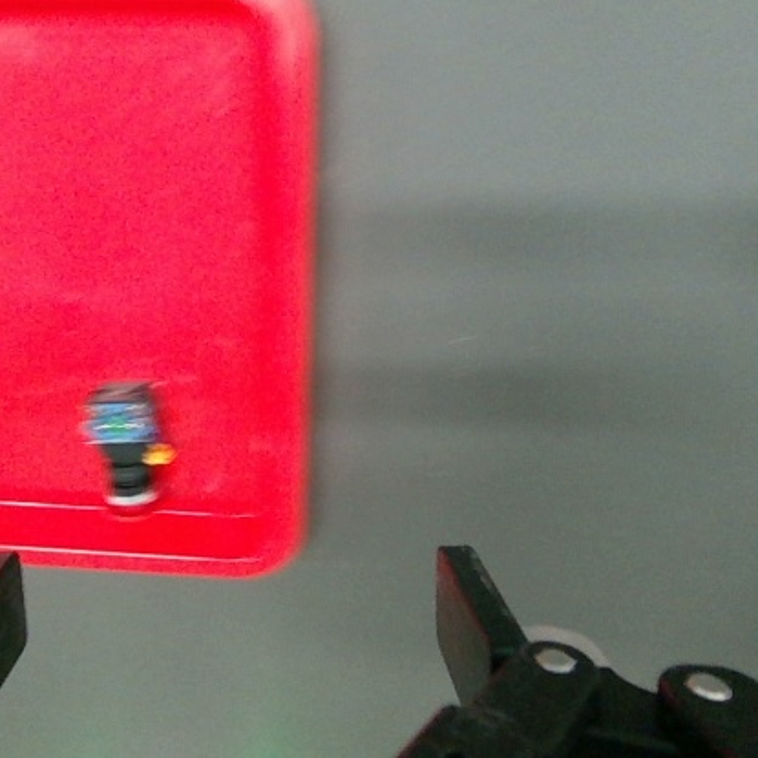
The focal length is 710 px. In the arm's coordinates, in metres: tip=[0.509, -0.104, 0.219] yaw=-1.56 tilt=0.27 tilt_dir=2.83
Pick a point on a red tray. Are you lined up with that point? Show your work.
Red tray: pixel (42, 156)
Spot straight below the gripper: (291, 315)
Error right in the picture ≈ -0.124 m
Error up in the picture ≈ 0.077 m
Picture right, in the arm's axes = (cos(yaw), sin(yaw)) = (cos(-1.56), sin(-1.56)) = (0.011, -1.000)
Picture up, in the arm's axes = (-sin(yaw), cos(yaw)) = (1.000, 0.011)
Move = error right × picture right + error up × picture up = -0.124 × (0.011, -1.000) + 0.077 × (1.000, 0.011) = (0.076, 0.125) m
New position = tip + move = (0.509, -0.104) + (0.076, 0.125) = (0.585, 0.021) m
Distance to move = √(0.076² + 0.125²) = 0.146 m
Lined up (within 0.02 m)? 0.146 ≥ 0.02, so no
